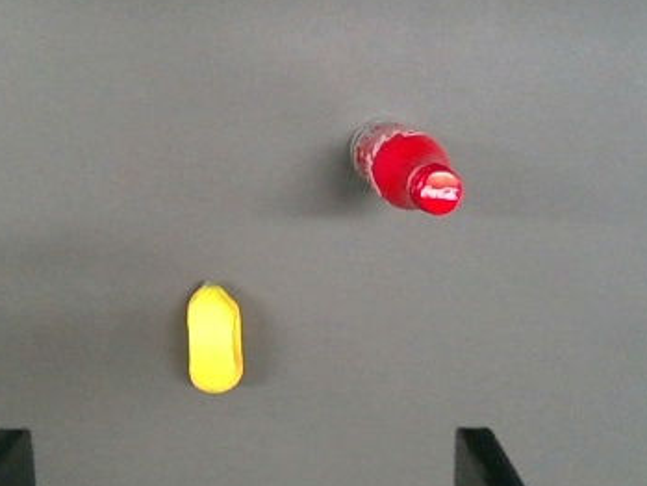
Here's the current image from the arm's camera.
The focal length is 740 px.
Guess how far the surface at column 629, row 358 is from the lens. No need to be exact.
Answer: 669 mm
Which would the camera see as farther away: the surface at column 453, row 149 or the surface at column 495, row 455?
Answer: the surface at column 453, row 149
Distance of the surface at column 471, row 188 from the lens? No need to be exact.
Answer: 624 mm
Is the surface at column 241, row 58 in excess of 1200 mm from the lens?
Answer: nope
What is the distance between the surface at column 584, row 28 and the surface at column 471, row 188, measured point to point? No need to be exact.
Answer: 155 mm
